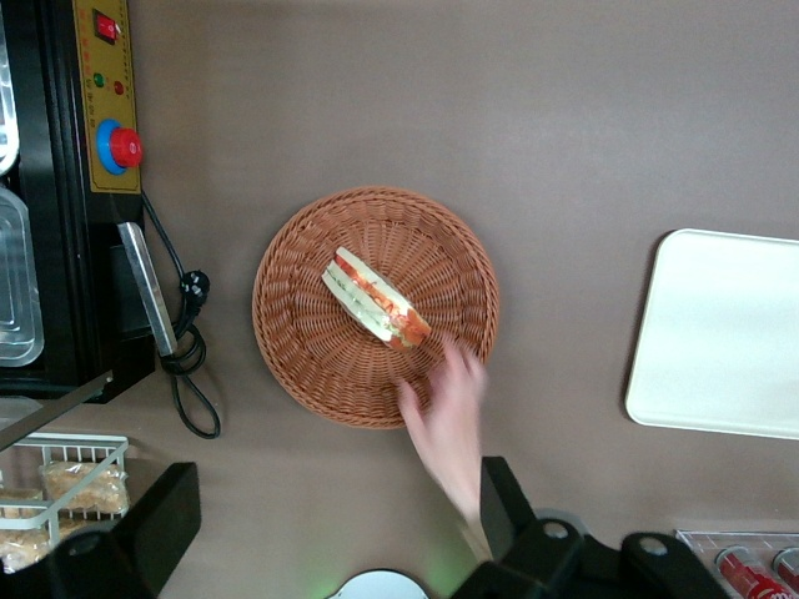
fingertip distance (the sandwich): 364 millimeters
